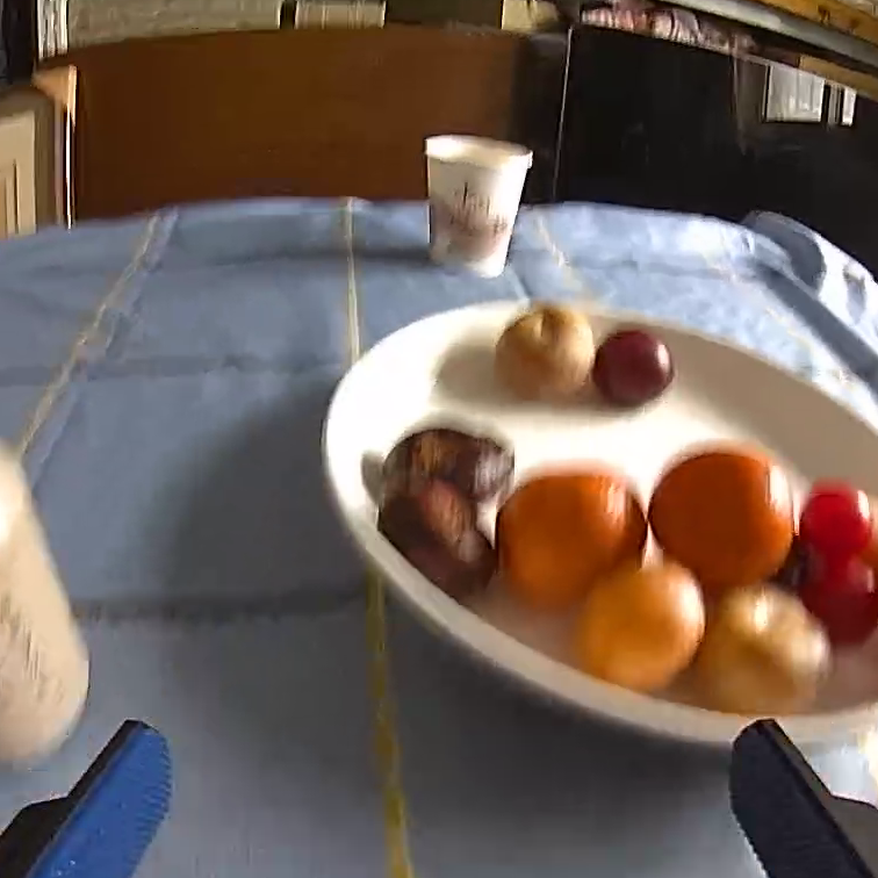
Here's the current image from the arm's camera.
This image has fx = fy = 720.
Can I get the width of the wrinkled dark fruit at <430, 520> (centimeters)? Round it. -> 4cm.
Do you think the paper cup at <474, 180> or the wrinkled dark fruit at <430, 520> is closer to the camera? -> The wrinkled dark fruit.
